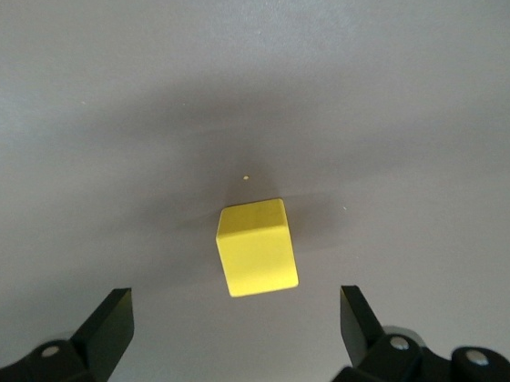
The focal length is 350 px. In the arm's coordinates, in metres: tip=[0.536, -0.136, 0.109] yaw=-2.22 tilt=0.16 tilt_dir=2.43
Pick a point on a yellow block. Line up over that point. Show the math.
Yellow block: pixel (256, 260)
Spot straight below the gripper: (244, 220)
Gap right in the picture: about 0.008 m
Gap up in the picture: about -0.024 m
Picture right, in the arm's axes = (cos(yaw), sin(yaw)) = (cos(-2.22), sin(-2.22)) = (-0.605, -0.797)
Picture up, in the arm's axes = (-sin(yaw), cos(yaw)) = (0.797, -0.605)
Move = gap right * picture right + gap up * picture up = 0.008 * (-0.605, -0.797) + (-0.024) * (0.797, -0.605) = (-0.024, 0.008) m
Target = tip + move = (0.536, -0.136) + (-0.024, 0.008) = (0.512, -0.128) m
Distance to move = sqrt((-0.024)^2 + 0.008^2) = 0.025 m
Lined up before the move (within 0.02 m)? 0.025 >= 0.02, so no
